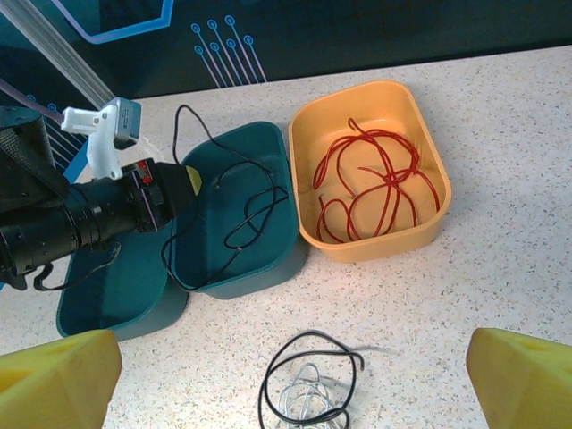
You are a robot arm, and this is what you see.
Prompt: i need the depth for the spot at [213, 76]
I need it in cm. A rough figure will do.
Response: Roughly 71 cm

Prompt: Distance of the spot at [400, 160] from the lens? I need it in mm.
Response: Roughly 461 mm

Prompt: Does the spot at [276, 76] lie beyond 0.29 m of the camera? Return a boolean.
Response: True

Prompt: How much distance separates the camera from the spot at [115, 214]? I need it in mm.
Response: Roughly 317 mm

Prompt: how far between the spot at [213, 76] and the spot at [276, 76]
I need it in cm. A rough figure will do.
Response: Roughly 14 cm

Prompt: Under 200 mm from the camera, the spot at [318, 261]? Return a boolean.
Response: False

